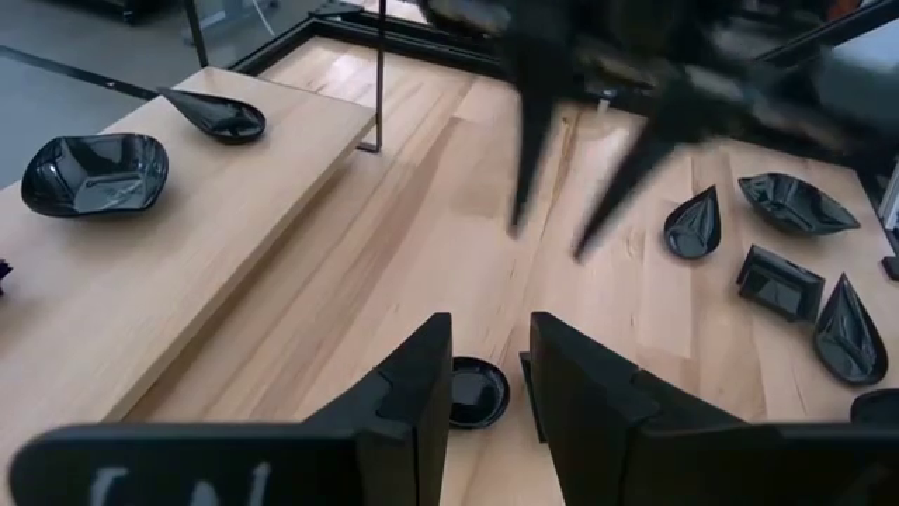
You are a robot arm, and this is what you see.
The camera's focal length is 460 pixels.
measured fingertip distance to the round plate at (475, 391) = 20 cm
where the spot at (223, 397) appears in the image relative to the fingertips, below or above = below
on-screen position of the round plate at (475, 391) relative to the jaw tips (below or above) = below
